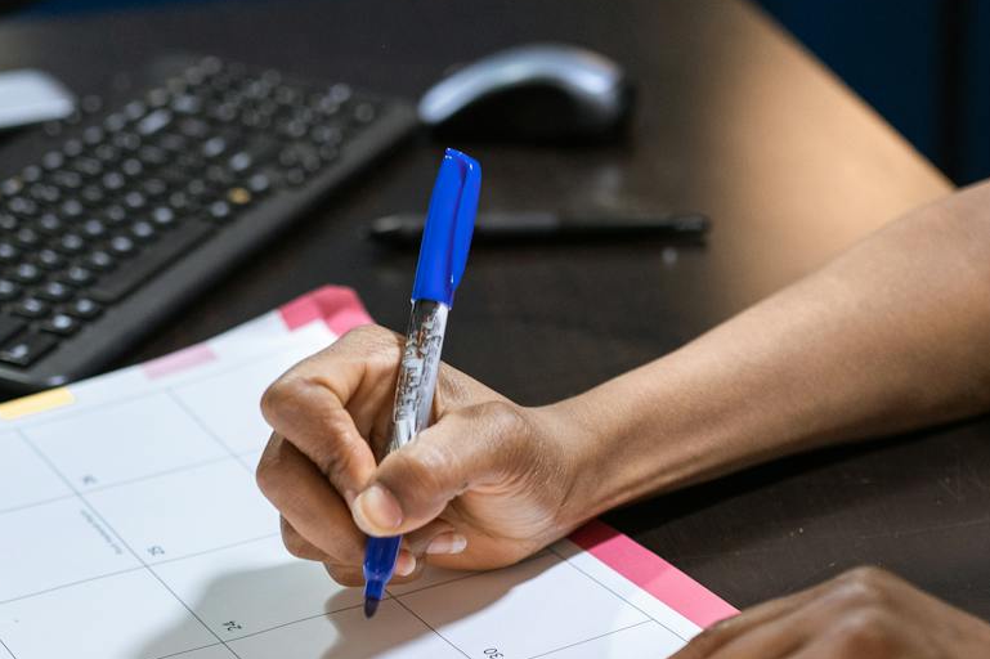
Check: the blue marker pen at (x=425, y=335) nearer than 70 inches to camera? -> Yep.
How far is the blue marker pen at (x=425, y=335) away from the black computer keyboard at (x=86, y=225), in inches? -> Measured point to point, the blue marker pen at (x=425, y=335) and the black computer keyboard at (x=86, y=225) are 11.3 inches apart.
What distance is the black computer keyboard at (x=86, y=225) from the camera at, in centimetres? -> The black computer keyboard at (x=86, y=225) has a depth from the camera of 126.5 centimetres.
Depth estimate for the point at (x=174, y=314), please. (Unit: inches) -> The point at (x=174, y=314) is at a depth of 47.7 inches.
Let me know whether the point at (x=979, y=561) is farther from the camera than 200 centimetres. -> Nope.
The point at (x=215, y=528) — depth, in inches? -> From the viewpoint of this photo, the point at (x=215, y=528) is 41.3 inches away.
